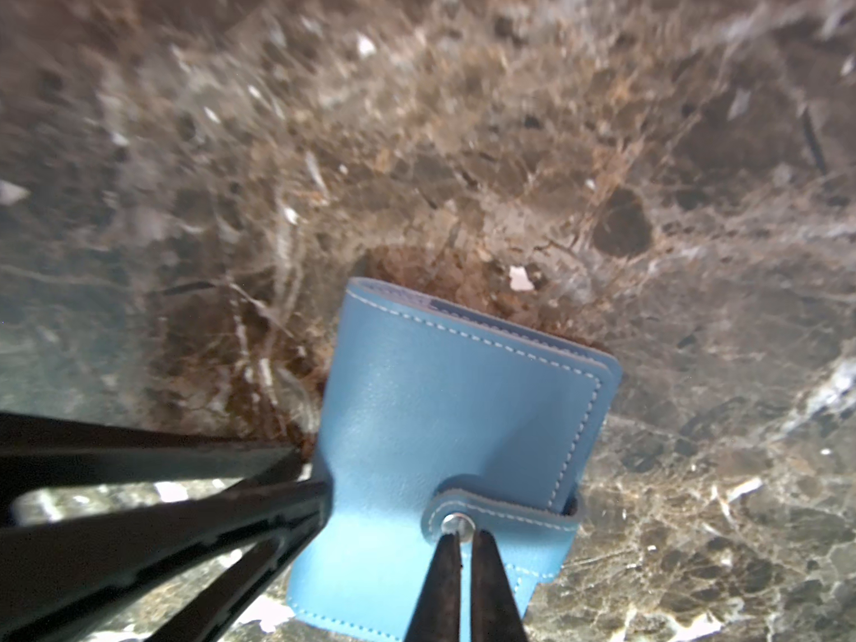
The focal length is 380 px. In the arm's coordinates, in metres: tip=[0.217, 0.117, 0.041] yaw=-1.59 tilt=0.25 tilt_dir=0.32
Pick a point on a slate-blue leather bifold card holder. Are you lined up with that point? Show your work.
Slate-blue leather bifold card holder: pixel (464, 410)
Spot straight below the gripper: (466, 477)
Error right in the image: about 0.000 m
Error up in the image: about 0.030 m
Image right, in the arm's axes = (cos(yaw), sin(yaw)) = (cos(-1.59), sin(-1.59)) = (-0.019, -1.000)
Image up, in the arm's axes = (-sin(yaw), cos(yaw)) = (1.000, -0.019)
Move = error right * image right + error up * image up = 0.000 * (-0.019, -1.000) + 0.030 * (1.000, -0.019) = (0.030, -0.001) m
Goal = tip + move = (0.217, 0.117) + (0.030, -0.001) = (0.247, 0.116) m
Length of the move = sqrt(0.030^2 + (-0.001)^2) = 0.030 m
Lined up (within 0.02 m)? 0.030 >= 0.02, so no
